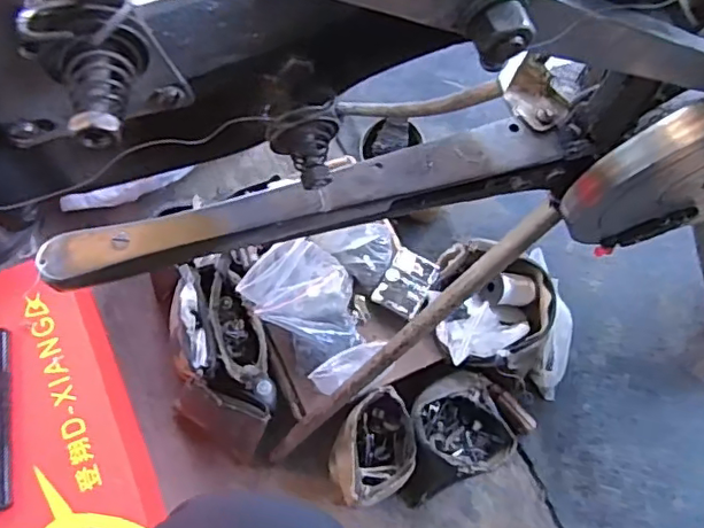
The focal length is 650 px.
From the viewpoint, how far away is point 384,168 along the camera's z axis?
0.320 meters

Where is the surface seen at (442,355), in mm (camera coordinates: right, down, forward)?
(91, 92, 654)

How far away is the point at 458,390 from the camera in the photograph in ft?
2.114

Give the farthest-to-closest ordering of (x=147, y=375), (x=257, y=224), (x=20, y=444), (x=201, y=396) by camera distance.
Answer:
(x=147, y=375) → (x=201, y=396) → (x=20, y=444) → (x=257, y=224)

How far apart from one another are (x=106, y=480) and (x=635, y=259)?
1.990 ft

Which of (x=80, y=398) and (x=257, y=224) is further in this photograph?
(x=80, y=398)

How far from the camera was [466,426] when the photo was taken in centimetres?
66.6

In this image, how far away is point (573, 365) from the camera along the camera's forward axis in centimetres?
73.3

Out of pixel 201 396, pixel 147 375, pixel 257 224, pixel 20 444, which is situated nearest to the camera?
pixel 257 224

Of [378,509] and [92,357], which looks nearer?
[92,357]

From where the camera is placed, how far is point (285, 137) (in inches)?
8.19

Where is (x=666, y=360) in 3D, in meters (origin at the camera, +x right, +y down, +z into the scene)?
(0.349, 0.108, 0.738)

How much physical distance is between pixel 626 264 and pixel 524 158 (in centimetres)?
49.1

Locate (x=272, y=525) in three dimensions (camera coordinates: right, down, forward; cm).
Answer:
(-3.9, 12.9, 31.8)

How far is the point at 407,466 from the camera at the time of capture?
62.6cm

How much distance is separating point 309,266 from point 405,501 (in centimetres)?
27.3

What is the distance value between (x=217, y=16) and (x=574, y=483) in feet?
2.156

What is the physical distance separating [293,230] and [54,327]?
372 mm

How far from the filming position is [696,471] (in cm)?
69.2

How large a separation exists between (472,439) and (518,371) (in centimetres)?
8.8

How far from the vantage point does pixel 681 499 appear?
69.0cm

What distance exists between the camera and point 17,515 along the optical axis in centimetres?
52.8

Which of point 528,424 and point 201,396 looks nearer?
point 201,396
